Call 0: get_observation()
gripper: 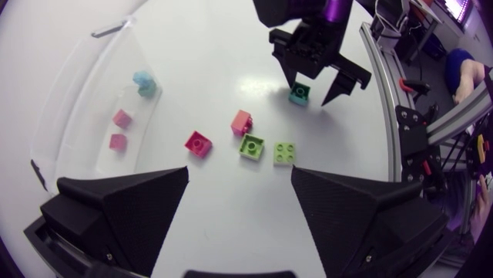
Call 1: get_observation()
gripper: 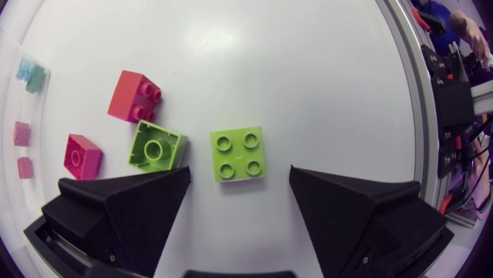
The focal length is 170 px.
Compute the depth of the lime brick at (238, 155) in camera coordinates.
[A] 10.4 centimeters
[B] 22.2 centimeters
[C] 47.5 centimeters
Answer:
[A] 10.4 centimeters
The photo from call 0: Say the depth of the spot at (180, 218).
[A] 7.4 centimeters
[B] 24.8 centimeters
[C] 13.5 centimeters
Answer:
[B] 24.8 centimeters
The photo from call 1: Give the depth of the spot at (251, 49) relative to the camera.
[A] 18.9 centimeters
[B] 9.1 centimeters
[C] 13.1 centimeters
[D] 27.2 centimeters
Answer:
[C] 13.1 centimeters
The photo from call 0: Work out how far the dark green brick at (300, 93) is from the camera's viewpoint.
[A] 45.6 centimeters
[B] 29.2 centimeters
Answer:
[B] 29.2 centimeters
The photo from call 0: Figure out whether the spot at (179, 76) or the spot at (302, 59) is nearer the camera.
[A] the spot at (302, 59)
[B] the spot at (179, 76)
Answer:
[A] the spot at (302, 59)
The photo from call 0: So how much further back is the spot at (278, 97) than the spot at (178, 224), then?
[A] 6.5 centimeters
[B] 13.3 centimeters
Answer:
[A] 6.5 centimeters
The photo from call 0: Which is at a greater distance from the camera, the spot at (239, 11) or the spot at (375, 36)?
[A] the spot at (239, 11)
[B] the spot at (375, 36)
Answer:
[A] the spot at (239, 11)
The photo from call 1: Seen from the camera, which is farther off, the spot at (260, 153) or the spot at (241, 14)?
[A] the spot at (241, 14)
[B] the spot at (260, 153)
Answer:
[A] the spot at (241, 14)
